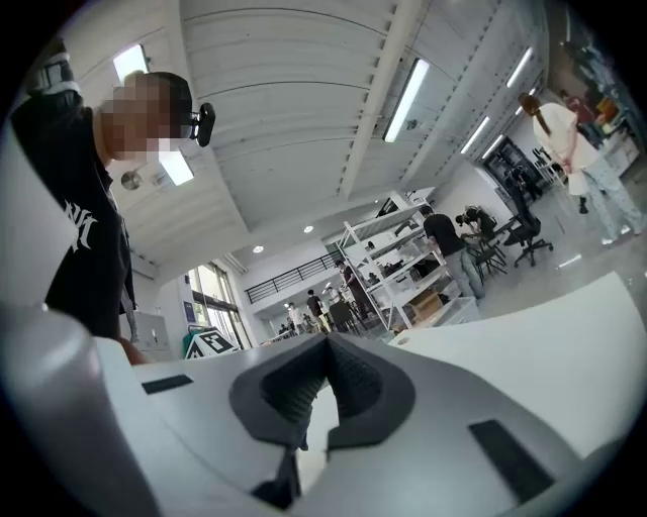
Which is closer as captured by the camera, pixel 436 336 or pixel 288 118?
pixel 436 336

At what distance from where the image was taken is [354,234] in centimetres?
226.1

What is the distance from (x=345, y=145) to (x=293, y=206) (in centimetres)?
143.2

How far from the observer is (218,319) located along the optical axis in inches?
170.54

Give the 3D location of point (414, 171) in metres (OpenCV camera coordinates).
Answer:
(2.342, -2.286, 3.327)

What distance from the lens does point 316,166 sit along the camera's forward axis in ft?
7.373

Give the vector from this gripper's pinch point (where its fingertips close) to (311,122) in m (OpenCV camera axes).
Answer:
(-0.164, -1.765, 1.432)

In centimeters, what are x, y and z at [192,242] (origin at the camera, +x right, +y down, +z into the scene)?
(-234.3, -27.4, 217.9)

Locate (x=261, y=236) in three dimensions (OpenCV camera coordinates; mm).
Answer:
(-1145, -385, 2586)

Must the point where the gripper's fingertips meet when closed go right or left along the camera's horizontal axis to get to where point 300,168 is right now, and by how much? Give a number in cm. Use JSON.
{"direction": "left", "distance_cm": 37.5}

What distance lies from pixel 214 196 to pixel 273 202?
974 mm

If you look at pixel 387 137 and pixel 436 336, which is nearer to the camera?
pixel 436 336

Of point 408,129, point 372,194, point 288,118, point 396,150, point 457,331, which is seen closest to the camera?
point 457,331

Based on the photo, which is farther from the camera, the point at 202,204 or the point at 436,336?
the point at 202,204

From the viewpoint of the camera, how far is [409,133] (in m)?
2.336

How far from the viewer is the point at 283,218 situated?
9.122 feet

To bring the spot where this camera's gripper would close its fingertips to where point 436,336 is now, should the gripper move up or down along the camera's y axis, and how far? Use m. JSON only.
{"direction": "down", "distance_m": 0.233}

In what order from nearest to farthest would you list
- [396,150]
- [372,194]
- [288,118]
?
[288,118] < [396,150] < [372,194]

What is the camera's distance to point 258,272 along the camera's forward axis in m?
6.162

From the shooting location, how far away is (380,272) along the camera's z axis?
6.949 feet

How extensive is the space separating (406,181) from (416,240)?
93.69 inches

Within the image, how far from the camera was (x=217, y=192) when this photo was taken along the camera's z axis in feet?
5.637

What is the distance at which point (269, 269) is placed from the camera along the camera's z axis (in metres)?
6.212

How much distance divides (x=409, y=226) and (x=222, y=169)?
3.034 meters

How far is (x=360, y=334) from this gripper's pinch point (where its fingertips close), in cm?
329.1

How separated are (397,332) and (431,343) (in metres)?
2.017

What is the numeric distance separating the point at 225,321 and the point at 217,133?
5.664 m
